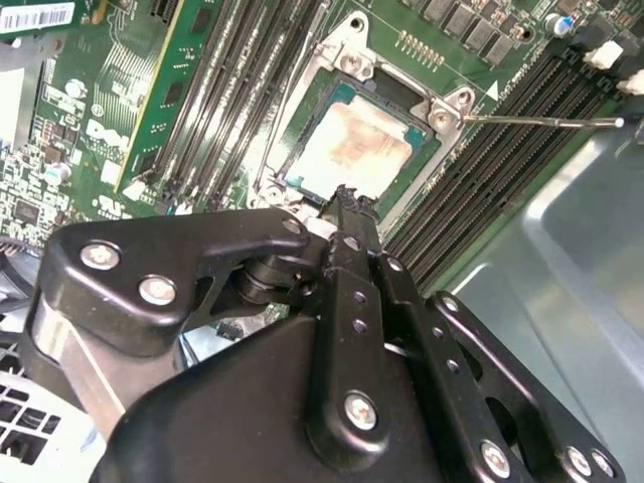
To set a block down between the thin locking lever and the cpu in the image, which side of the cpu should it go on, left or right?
Right.
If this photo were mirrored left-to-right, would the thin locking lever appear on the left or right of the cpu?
Left.
